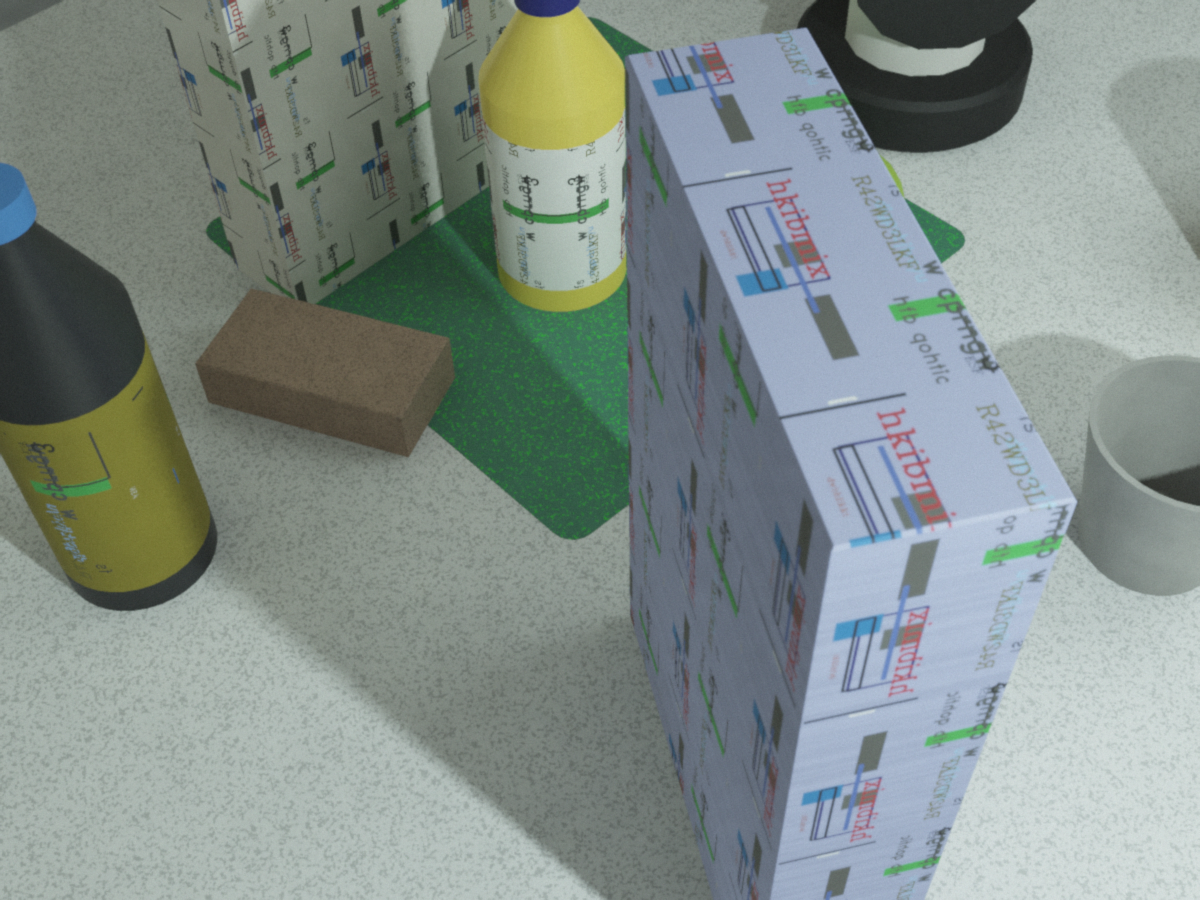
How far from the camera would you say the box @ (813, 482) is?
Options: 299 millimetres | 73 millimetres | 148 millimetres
299 millimetres
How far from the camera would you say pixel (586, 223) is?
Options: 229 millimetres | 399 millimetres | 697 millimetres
697 millimetres
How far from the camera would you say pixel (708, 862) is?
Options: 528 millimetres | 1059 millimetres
528 millimetres
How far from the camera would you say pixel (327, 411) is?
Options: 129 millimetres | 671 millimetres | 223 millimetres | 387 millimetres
671 millimetres
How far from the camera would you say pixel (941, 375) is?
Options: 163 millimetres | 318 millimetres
318 millimetres
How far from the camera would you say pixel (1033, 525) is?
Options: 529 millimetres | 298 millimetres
298 millimetres
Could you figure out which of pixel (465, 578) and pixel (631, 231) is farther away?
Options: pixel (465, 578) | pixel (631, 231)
pixel (465, 578)
